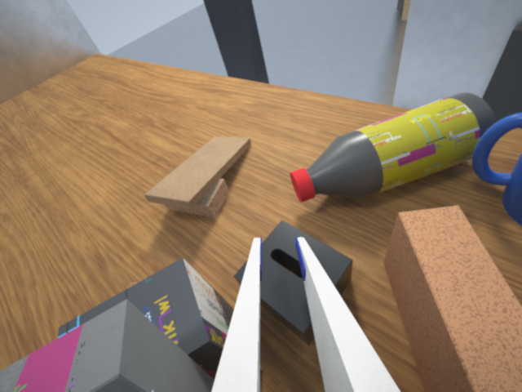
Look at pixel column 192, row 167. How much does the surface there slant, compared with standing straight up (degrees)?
76°
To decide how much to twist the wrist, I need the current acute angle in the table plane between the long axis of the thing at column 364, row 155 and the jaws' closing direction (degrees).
15°
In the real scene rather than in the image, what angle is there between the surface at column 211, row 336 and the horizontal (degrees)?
90°
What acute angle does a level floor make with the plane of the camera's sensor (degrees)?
42°
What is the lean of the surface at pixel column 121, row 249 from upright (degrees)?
90°
